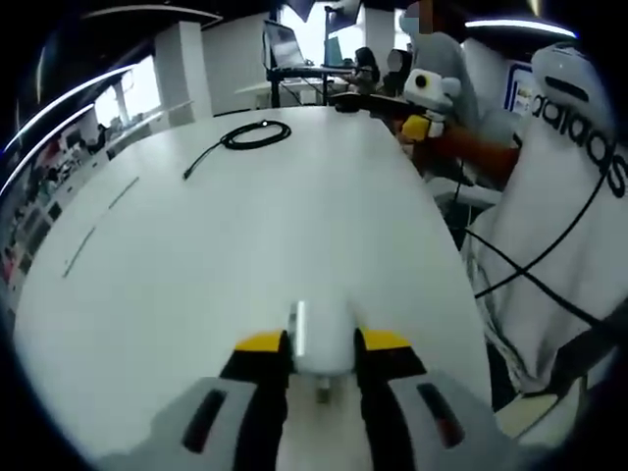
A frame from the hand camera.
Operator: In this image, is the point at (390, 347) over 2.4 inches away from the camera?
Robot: yes
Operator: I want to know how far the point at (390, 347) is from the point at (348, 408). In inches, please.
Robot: They're about 2.2 inches apart.
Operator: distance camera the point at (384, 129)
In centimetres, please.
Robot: Roughly 43.3 centimetres from the viewpoint.
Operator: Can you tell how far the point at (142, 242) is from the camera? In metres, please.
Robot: 0.191 metres from the camera.
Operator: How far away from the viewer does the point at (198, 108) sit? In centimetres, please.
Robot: Around 305.8 centimetres.
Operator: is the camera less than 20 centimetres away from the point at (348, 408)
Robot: yes
